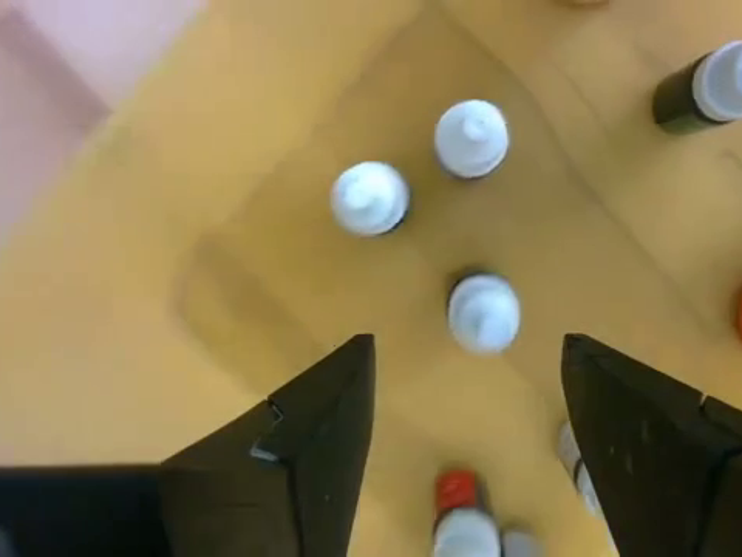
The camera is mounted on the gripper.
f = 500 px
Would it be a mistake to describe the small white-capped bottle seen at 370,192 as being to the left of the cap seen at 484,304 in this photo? no
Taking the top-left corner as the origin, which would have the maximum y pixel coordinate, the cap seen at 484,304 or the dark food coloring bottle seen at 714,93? the cap
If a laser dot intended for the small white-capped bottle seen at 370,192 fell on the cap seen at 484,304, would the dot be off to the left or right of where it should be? right
